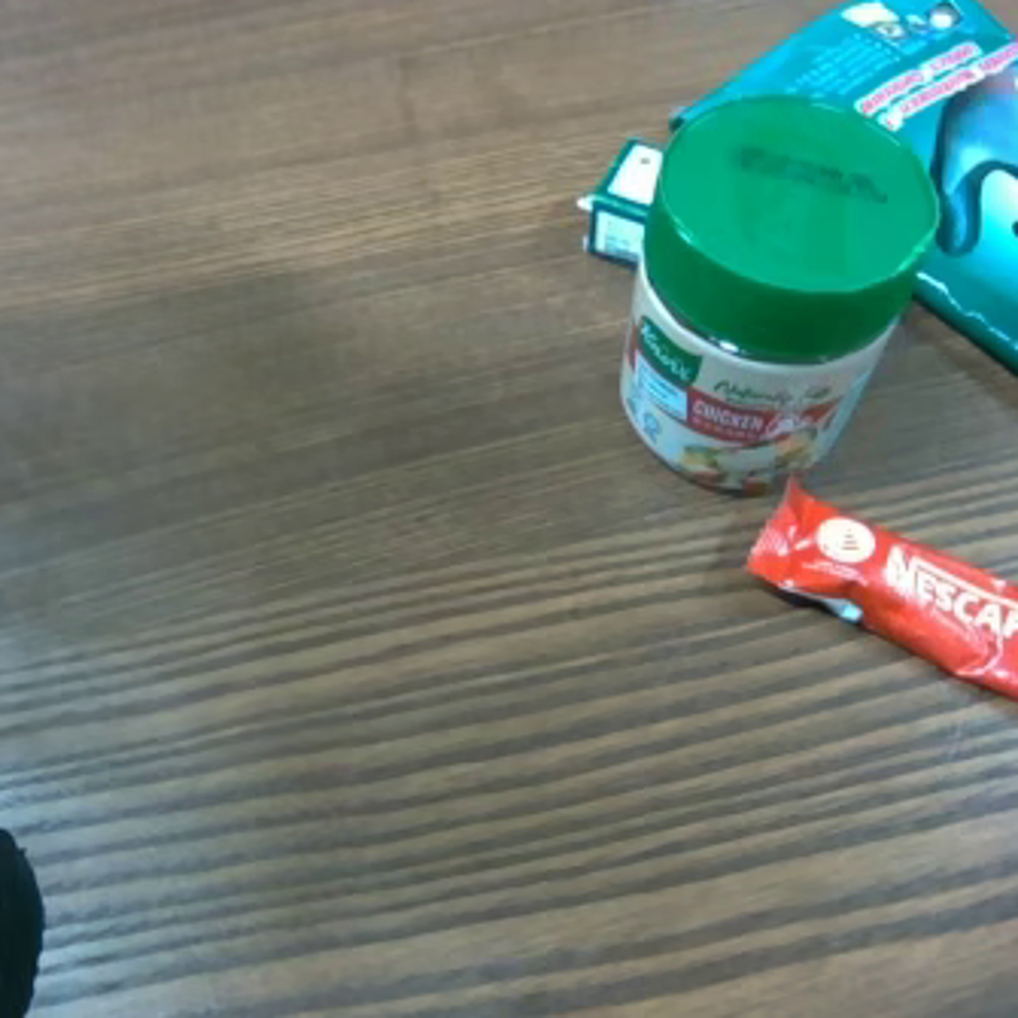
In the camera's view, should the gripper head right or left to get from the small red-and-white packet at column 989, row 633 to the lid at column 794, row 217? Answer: Left
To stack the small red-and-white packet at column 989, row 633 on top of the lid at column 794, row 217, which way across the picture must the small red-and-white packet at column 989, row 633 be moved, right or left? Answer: Left
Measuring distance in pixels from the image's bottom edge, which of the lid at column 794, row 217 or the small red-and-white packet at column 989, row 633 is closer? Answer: The small red-and-white packet
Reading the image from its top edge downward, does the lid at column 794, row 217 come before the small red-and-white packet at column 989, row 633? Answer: Yes
